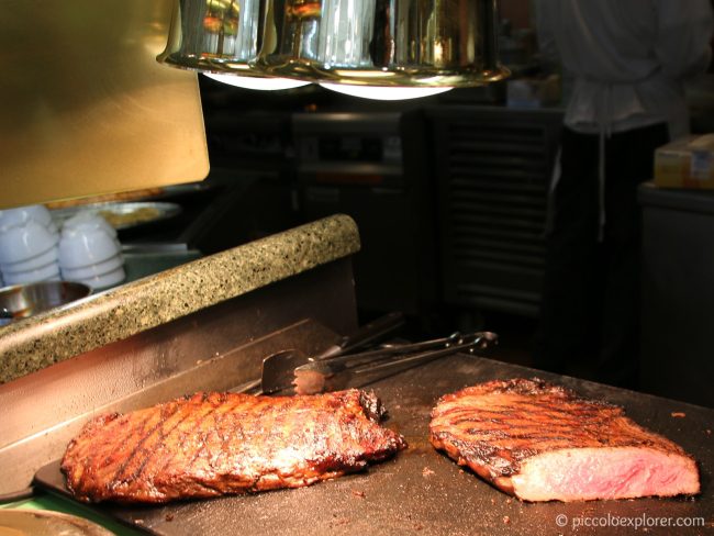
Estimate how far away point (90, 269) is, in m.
2.96
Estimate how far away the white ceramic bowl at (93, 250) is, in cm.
293.9
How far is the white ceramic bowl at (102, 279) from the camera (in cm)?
299.8
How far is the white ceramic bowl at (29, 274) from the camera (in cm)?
292.2
